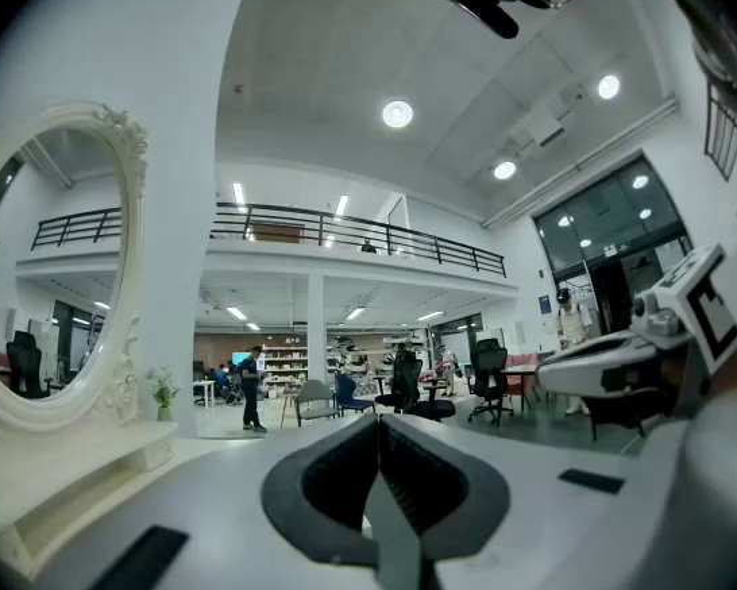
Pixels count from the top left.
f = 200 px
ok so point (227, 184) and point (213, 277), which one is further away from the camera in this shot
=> Point (227, 184)
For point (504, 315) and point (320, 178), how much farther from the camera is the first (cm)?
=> About 92 cm
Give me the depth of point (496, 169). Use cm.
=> About 431 cm
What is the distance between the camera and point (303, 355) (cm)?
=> About 531 cm
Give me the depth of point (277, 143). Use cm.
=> About 348 cm
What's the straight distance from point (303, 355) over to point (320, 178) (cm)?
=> About 452 cm
